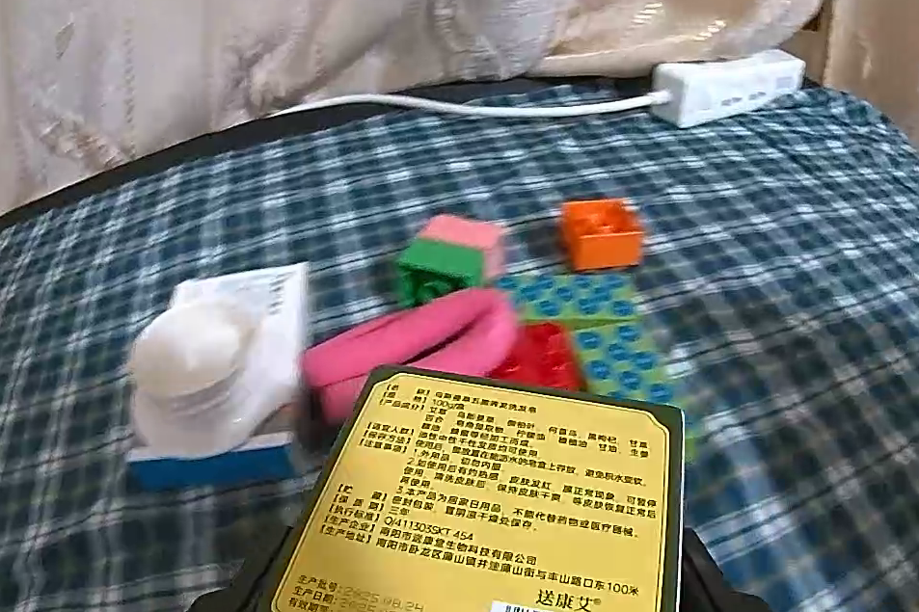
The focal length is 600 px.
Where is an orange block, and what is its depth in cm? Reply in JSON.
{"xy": [603, 232], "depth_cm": 26.7}
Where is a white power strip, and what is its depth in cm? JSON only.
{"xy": [728, 86], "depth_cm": 39.6}
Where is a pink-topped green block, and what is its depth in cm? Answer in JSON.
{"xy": [444, 264], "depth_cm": 23.2}
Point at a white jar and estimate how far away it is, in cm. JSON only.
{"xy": [202, 375], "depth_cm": 18.6}
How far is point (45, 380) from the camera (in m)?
0.238
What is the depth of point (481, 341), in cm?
19.6
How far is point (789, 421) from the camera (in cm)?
21.1
